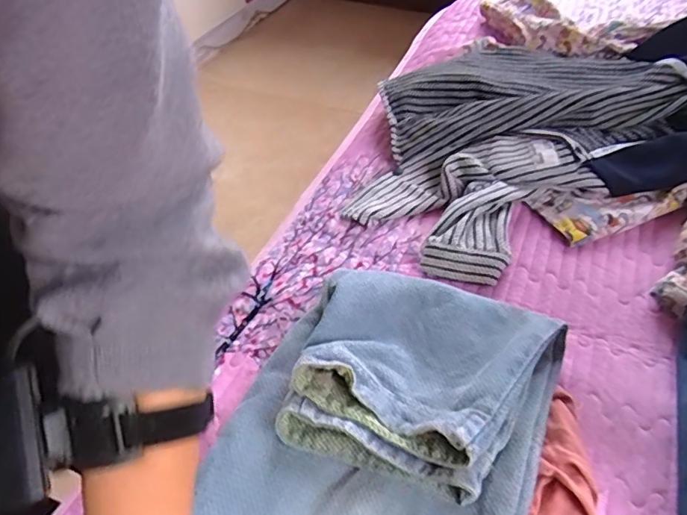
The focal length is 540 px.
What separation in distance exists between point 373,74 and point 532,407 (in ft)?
4.577

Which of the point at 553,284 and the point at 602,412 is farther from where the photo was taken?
the point at 553,284

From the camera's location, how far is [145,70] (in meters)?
0.236

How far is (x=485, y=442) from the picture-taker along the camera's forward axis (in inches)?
14.73

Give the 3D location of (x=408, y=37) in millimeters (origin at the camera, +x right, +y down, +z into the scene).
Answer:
(203, -686, 1665)

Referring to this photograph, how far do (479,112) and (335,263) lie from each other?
0.260 m

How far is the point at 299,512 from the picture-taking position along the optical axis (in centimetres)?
38.7

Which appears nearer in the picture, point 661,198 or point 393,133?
point 661,198

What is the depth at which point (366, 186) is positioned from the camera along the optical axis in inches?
25.84

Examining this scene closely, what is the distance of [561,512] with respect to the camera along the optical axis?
384mm

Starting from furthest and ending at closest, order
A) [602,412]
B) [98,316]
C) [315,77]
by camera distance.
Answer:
[315,77], [602,412], [98,316]

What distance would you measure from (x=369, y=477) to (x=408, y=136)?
0.405m

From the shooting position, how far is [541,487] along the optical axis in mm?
395

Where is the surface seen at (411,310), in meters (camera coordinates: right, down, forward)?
(0.062, 0.048, 0.483)

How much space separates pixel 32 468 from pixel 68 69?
0.633ft

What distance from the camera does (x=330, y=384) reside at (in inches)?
17.16

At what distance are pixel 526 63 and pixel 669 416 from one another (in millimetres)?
453

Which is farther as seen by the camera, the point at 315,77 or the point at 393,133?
the point at 315,77

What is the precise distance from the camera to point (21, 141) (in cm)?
23.3

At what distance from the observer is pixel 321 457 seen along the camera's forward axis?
0.412m

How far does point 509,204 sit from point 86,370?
460 millimetres

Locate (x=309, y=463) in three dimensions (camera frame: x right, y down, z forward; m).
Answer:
(-0.025, 0.156, 0.410)

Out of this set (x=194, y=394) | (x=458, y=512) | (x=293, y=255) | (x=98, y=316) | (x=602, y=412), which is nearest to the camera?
(x=98, y=316)
